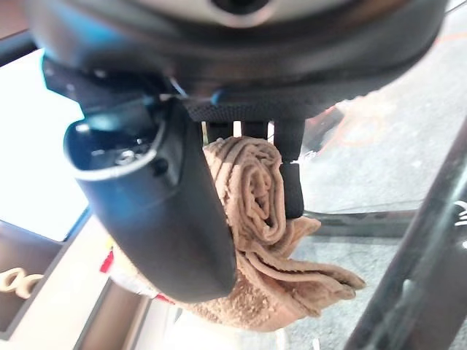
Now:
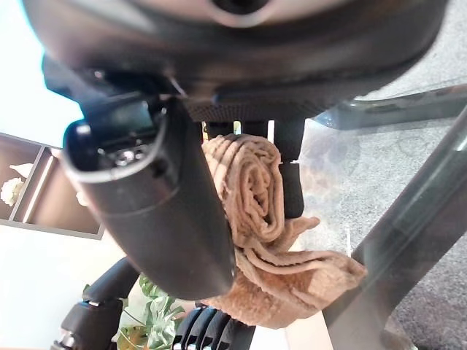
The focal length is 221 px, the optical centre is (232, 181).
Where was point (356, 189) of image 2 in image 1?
hidden
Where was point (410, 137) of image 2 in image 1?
[359, 251]
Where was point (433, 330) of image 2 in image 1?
out of view
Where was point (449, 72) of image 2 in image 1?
[384, 196]
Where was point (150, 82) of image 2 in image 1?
on the gripper
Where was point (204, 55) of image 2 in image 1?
on the gripper
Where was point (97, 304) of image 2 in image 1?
out of view
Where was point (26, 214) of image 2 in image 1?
out of view
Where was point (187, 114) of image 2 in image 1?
on the gripper
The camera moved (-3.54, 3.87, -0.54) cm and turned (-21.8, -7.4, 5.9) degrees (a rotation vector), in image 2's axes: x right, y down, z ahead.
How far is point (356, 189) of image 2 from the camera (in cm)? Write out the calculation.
Match in image 1: hidden, so can't triangulate
Estimated depth ≈ 66.7 cm
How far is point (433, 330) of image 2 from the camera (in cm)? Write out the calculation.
Match in image 1: out of view, so can't triangulate
Estimated depth ≈ 40.0 cm
